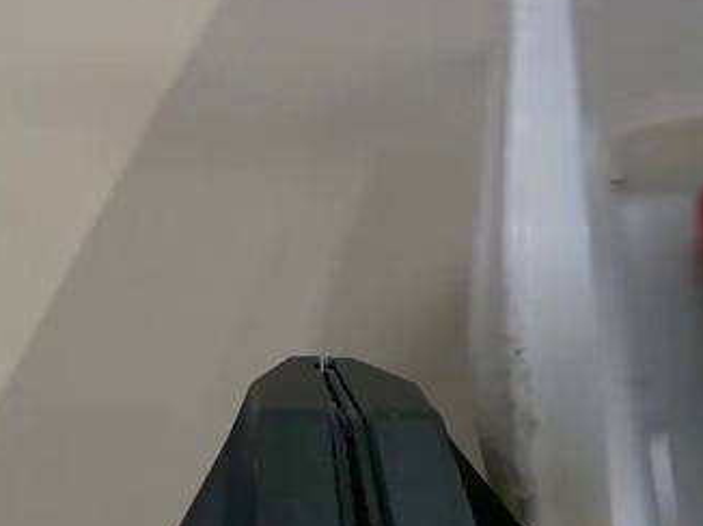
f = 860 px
- What's the range from the camera to point x=238, y=3?
- ~46 centimeters
- Camera distance of point x=561, y=54?
- ~12 centimeters
- point x=352, y=492 or point x=87, y=309 nearer to camera
- point x=352, y=492
- How far does point x=404, y=520 lie from the point of view of this shot?
- ~6 centimeters
- How far does the camera sit from point x=550, y=156?
- ~10 centimeters
- Point x=490, y=341 is how far from the camera?
- ~8 centimeters
